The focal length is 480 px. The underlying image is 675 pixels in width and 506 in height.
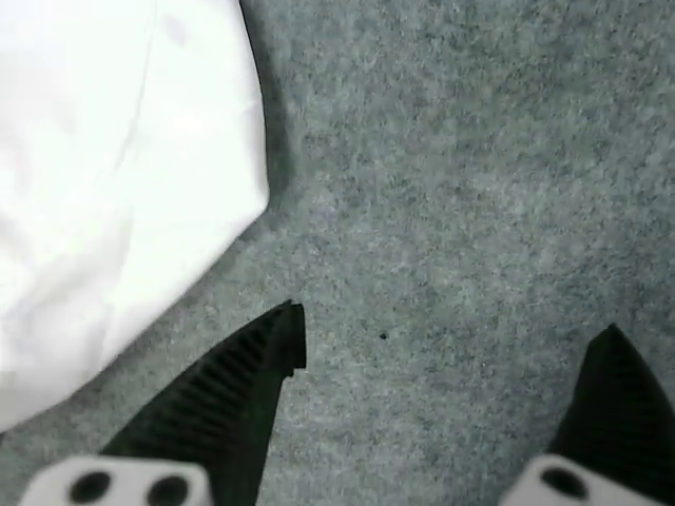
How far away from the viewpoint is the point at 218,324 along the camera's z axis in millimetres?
217

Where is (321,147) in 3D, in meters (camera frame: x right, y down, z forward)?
(-0.004, -0.039, 0.184)

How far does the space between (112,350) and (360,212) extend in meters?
0.134

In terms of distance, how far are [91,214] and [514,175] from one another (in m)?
0.170

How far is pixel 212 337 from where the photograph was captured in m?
0.219

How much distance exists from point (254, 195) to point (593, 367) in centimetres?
13.3

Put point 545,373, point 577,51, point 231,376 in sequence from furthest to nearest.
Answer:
1. point 545,373
2. point 577,51
3. point 231,376

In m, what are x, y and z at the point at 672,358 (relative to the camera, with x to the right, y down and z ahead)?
(0.148, 0.048, 0.207)

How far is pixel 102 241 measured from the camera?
8.01 inches

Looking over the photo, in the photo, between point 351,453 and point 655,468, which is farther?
point 351,453

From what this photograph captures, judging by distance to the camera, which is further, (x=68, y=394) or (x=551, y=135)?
(x=68, y=394)

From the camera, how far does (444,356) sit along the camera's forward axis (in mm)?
216

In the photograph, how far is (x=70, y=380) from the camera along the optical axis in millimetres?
233

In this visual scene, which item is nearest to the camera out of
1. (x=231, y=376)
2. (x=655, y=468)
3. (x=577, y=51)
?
(x=655, y=468)

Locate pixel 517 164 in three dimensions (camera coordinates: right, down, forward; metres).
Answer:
(0.070, -0.031, 0.181)

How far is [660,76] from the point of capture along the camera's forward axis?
0.166 meters

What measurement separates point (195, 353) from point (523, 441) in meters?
0.161

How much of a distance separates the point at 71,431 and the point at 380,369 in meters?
0.164

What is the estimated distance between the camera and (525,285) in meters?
0.200

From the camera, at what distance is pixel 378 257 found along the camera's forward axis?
0.200 meters

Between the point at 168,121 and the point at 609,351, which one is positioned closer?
the point at 609,351

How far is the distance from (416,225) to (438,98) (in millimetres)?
49

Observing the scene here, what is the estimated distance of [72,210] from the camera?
0.199m
